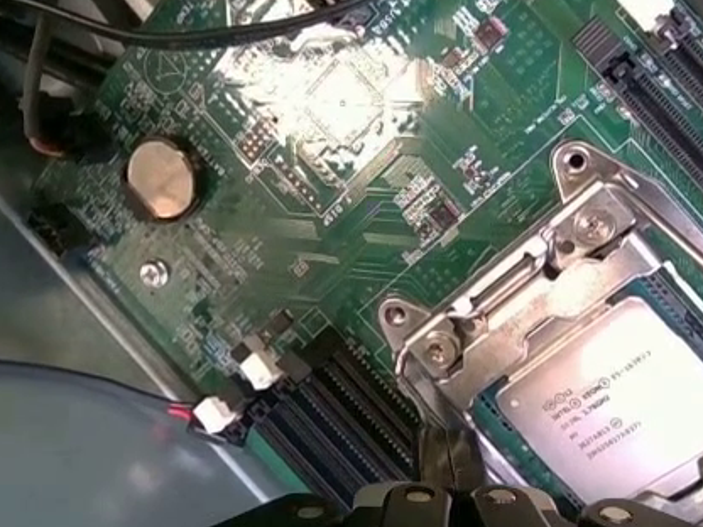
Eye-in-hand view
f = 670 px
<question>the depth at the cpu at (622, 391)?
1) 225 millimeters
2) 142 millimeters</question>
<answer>2) 142 millimeters</answer>
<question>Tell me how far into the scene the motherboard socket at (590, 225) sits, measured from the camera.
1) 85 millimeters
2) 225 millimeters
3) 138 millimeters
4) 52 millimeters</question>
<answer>3) 138 millimeters</answer>
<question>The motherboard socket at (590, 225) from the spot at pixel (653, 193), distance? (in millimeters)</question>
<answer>14 millimeters</answer>
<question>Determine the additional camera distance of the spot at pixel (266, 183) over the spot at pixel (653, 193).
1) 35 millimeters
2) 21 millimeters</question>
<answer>1) 35 millimeters</answer>
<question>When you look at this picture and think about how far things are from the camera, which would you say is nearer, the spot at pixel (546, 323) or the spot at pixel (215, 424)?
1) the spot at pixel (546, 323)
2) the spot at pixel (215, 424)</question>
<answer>1) the spot at pixel (546, 323)</answer>
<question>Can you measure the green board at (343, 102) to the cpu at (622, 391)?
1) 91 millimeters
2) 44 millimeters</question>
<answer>1) 91 millimeters</answer>
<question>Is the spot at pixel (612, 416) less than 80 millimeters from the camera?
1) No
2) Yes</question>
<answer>1) No</answer>
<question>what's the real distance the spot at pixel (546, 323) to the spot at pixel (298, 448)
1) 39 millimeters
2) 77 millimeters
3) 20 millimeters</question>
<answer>2) 77 millimeters</answer>
